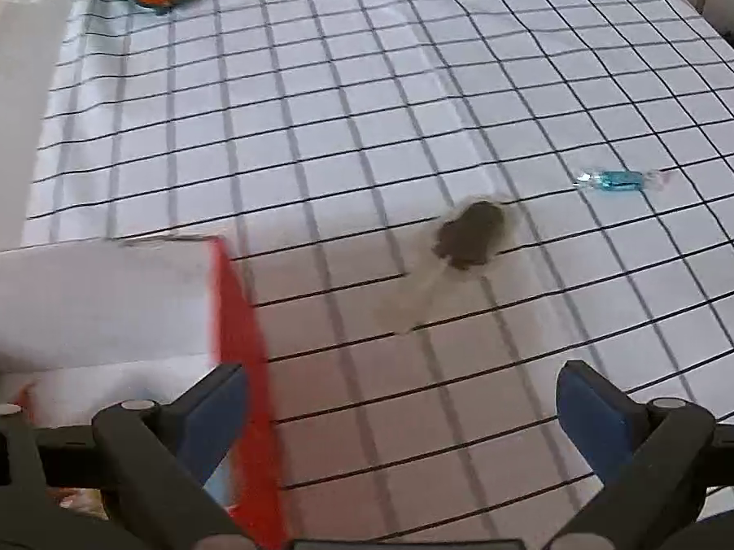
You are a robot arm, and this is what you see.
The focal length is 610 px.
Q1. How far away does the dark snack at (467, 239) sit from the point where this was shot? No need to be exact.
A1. 38 cm

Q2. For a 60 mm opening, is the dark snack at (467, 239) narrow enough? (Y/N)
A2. Y

